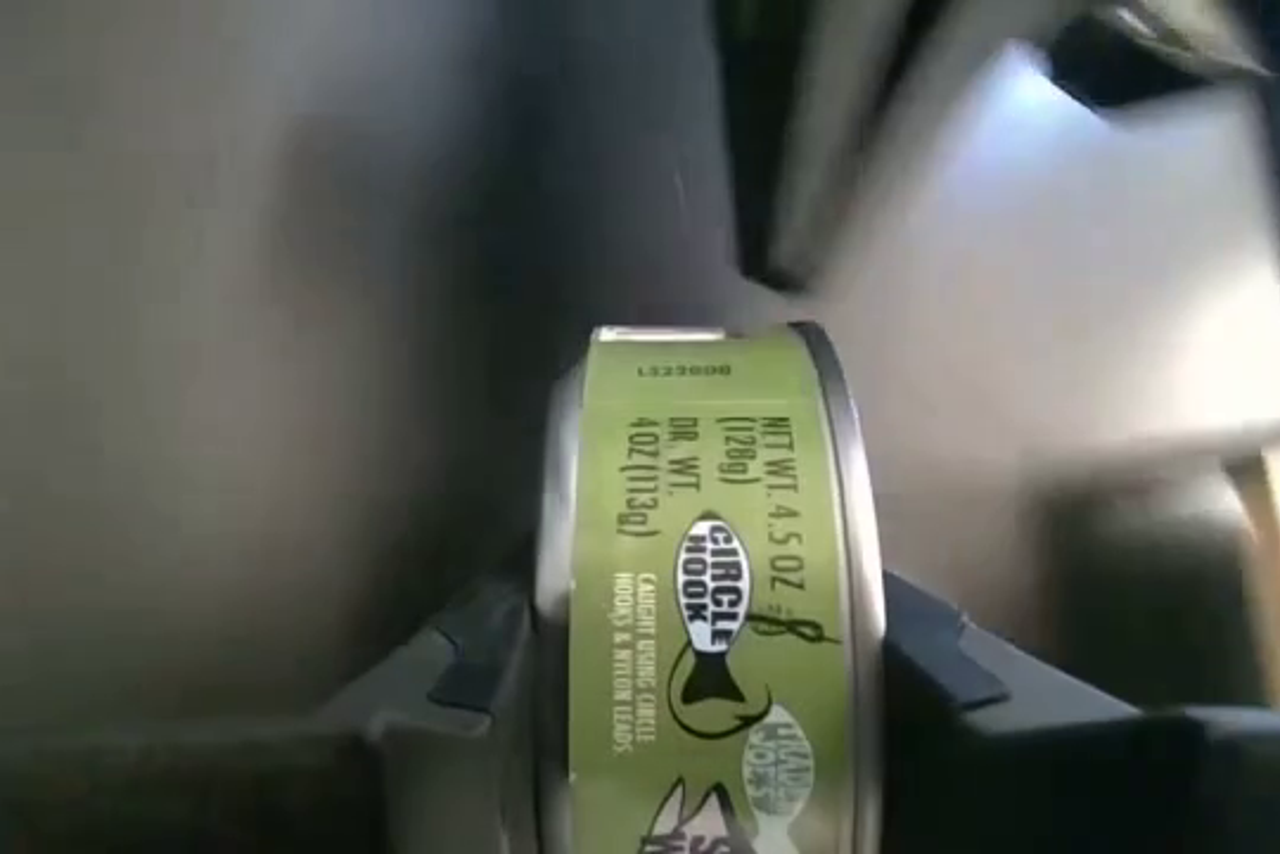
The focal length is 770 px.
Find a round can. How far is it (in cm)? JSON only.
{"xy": [709, 620], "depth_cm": 7.5}
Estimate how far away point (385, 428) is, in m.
0.160
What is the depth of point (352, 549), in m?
0.151
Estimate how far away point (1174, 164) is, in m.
0.368
